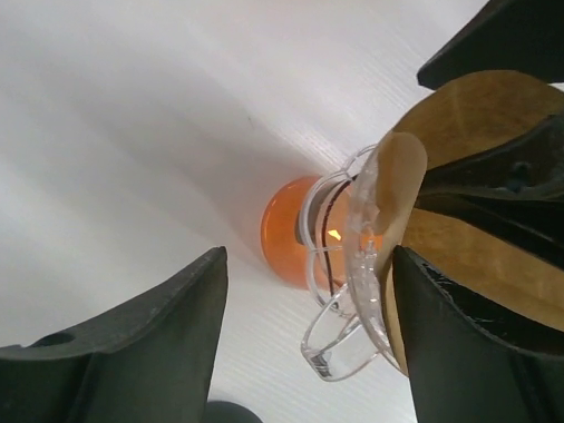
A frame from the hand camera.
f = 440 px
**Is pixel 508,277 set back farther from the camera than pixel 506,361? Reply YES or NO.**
YES

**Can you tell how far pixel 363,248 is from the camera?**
14.3 cm

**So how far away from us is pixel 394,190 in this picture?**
13.9 cm

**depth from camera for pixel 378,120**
36.5 cm

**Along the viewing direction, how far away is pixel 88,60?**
31.8 cm

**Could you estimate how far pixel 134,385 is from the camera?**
7.5 cm

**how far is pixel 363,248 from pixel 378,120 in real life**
24.6 cm

